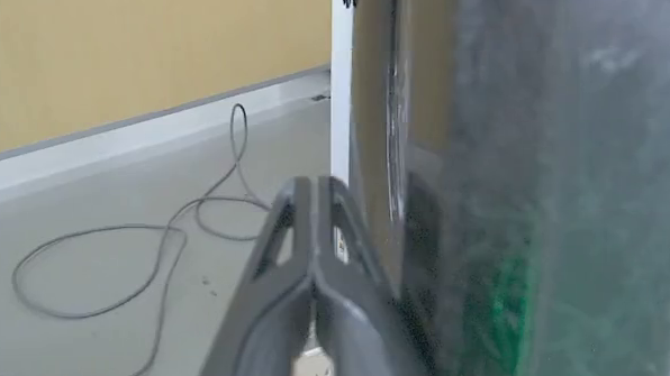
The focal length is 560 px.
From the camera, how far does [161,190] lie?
103.1 centimetres

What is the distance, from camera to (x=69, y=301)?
79.5cm

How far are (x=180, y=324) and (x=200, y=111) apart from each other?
0.569 m

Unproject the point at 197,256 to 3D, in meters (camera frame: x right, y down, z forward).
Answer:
(-0.222, 0.110, 0.880)

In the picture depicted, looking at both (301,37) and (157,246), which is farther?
(301,37)

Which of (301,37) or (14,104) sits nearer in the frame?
(14,104)

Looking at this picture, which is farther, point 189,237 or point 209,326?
point 189,237

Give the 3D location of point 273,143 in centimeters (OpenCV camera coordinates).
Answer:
(-13.3, -9.7, 118.3)

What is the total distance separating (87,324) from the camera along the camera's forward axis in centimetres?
75.9

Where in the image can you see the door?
(567, 101)

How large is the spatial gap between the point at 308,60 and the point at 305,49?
28 mm

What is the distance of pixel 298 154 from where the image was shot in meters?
1.152

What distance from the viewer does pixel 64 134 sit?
3.406 feet

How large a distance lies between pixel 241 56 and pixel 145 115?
0.794 ft

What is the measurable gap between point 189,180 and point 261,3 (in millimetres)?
406

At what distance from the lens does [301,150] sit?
45.66 inches

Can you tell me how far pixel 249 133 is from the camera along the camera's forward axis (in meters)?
1.227

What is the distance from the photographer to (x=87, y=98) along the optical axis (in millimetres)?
1028
